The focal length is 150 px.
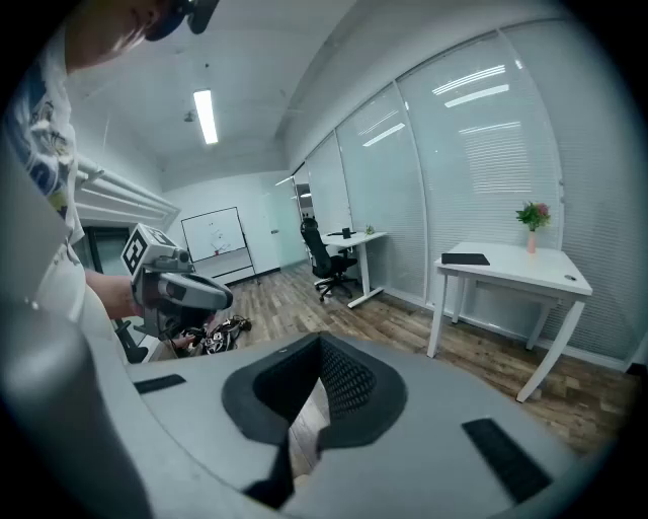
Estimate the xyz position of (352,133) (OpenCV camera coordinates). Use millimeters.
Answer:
(420, -1801, 1857)

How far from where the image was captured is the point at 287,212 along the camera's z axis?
4244 mm

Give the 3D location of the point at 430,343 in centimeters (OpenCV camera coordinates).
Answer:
(81.5, 65.3, 94.4)

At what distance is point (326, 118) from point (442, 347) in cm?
360.5

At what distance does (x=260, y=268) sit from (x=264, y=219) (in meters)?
1.35

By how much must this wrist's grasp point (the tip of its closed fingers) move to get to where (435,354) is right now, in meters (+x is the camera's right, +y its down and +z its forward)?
(0.938, 0.753, 0.879)

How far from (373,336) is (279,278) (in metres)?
2.79

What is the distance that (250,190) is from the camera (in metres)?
3.77

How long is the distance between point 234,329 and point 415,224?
2.56m

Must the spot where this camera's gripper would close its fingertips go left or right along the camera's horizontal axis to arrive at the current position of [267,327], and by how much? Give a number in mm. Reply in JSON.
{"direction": "left", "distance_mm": 730}

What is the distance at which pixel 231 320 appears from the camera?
1.91 metres

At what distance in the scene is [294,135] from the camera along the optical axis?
3.41 metres

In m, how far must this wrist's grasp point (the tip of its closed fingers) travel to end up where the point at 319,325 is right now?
1.79

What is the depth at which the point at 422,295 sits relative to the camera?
160.3 cm

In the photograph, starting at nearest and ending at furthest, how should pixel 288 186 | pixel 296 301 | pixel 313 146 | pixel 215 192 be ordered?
1. pixel 296 301
2. pixel 313 146
3. pixel 215 192
4. pixel 288 186

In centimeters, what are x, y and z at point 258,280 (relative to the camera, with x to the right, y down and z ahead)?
(-171.7, 60.2, 384.7)

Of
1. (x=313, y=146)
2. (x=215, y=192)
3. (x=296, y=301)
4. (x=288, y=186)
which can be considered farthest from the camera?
(x=288, y=186)

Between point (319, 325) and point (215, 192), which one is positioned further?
point (215, 192)

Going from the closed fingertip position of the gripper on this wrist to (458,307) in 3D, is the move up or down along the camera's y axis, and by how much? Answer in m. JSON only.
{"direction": "down", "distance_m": 0.421}

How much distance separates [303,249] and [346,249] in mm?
2464

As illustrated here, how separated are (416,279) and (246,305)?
2735 mm

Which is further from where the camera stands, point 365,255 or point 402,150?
point 365,255

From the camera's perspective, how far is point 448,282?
1280 millimetres

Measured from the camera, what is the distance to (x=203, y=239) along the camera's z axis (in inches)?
126.20

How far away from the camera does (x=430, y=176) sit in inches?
47.00

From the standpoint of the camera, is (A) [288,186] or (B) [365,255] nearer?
(B) [365,255]

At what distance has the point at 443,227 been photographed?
1228 millimetres
